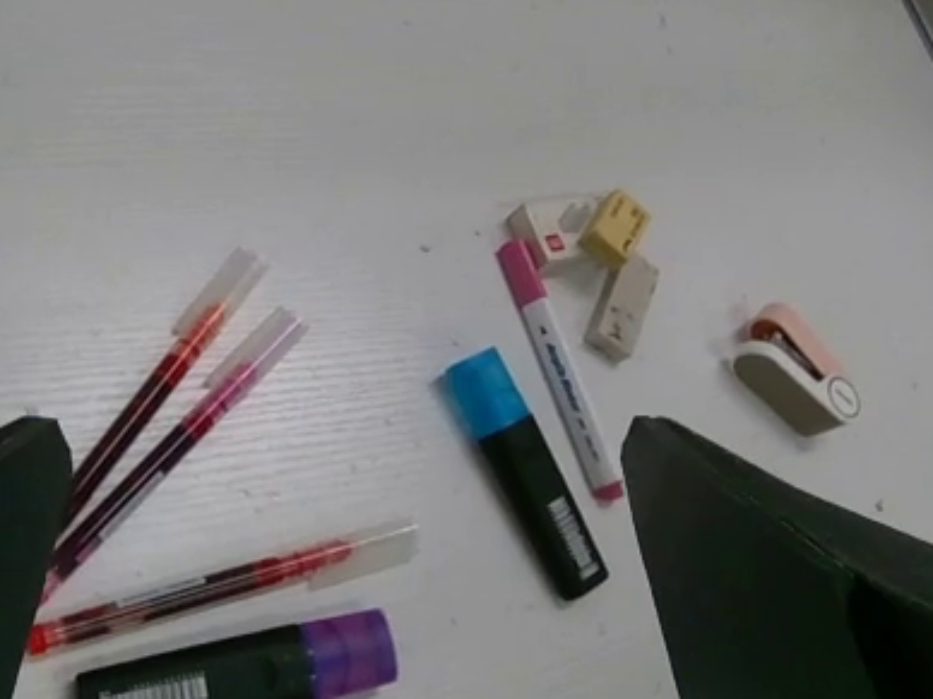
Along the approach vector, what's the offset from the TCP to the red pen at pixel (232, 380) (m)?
Roughly 0.13 meters.

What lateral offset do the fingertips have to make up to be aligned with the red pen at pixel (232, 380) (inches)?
It comes to 2 inches left.

